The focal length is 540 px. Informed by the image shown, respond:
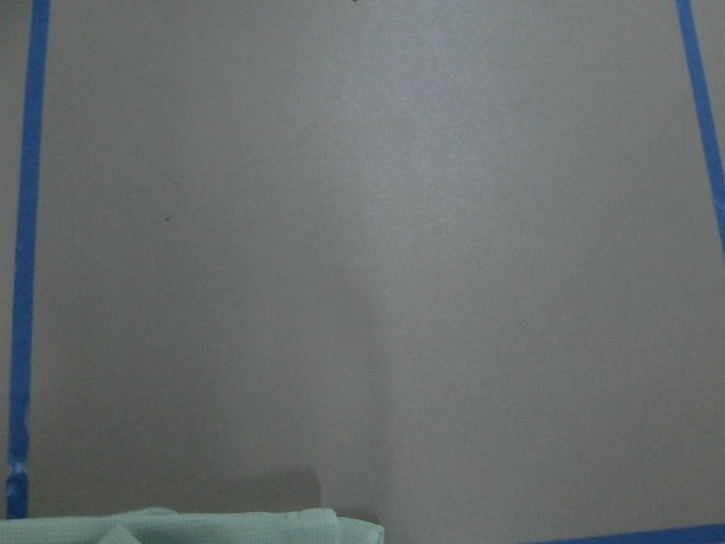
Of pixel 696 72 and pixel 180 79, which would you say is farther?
pixel 696 72

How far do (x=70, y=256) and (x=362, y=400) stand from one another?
0.175m

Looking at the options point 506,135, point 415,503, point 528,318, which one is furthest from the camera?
point 506,135

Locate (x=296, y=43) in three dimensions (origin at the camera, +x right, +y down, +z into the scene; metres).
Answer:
(-0.040, -0.138, 0.328)

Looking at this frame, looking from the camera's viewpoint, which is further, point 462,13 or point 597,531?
point 462,13

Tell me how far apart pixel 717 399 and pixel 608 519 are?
0.303 feet

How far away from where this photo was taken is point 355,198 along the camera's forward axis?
0.312m

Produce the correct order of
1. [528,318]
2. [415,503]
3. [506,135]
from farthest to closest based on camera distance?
[506,135], [528,318], [415,503]

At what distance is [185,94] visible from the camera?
0.316 metres

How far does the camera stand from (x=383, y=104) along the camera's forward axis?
32.5cm

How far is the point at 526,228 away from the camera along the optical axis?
0.317 meters

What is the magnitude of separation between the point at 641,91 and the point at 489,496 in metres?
0.260

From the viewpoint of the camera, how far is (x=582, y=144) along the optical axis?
33.0cm

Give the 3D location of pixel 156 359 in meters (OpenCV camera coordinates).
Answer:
(-0.108, 0.046, 0.286)

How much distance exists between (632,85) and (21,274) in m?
0.373

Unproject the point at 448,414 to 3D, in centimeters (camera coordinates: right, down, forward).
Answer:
(4.6, 7.6, 29.3)

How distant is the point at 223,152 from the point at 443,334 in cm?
16.2

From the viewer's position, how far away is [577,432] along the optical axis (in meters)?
0.296

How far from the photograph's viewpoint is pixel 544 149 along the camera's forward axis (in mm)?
327

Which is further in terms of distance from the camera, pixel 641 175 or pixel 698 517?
pixel 641 175

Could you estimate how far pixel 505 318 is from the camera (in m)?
0.306

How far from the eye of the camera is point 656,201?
1.070ft

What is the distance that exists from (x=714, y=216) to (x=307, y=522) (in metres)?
0.292
